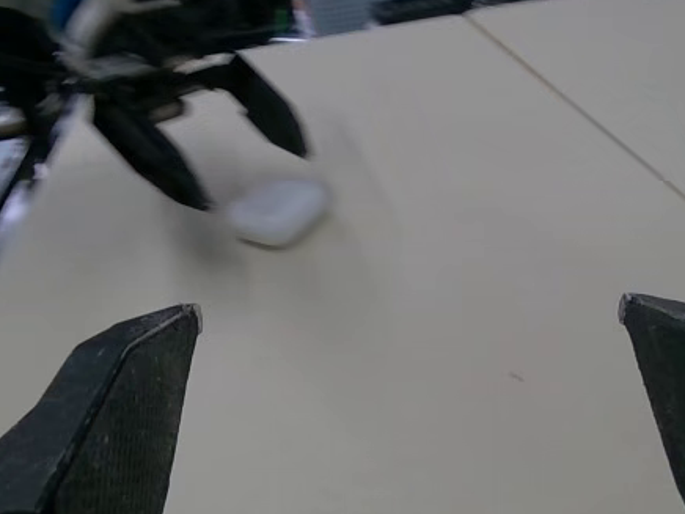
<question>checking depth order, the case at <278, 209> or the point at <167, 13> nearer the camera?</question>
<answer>point at <167, 13></answer>
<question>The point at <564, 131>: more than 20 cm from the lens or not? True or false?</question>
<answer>true</answer>
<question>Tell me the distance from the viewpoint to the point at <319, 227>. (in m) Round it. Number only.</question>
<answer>0.36</answer>
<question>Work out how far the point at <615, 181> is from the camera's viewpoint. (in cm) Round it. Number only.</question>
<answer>36</answer>
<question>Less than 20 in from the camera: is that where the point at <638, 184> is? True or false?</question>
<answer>true</answer>
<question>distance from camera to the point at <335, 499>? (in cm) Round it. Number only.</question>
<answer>21</answer>
